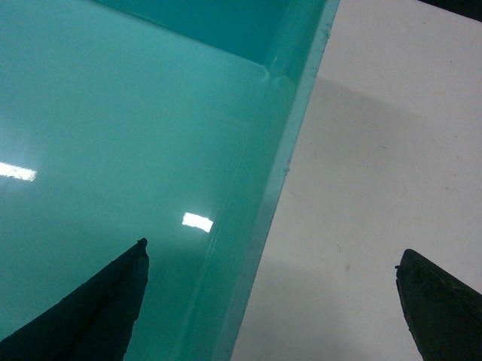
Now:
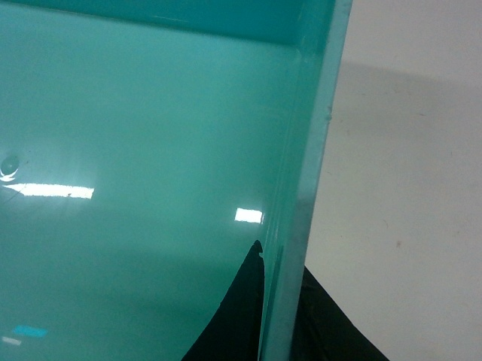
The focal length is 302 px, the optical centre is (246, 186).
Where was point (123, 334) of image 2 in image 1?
hidden
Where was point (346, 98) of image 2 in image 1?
[317, 122]
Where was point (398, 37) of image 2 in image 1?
[371, 70]
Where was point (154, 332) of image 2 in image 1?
hidden
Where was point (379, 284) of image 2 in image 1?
[326, 304]
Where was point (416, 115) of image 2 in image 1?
[378, 146]
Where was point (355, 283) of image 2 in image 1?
[304, 301]
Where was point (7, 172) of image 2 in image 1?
out of view
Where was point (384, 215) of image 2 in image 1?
[338, 239]
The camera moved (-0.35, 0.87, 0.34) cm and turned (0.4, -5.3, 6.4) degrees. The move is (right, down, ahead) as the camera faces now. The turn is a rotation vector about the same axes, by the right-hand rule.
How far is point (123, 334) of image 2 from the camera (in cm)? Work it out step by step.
Same point in image 1: hidden, so can't triangulate
Estimated depth ≈ 15.2 cm
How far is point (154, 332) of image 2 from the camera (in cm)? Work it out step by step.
Same point in image 1: hidden, so can't triangulate
Estimated depth ≈ 15.2 cm
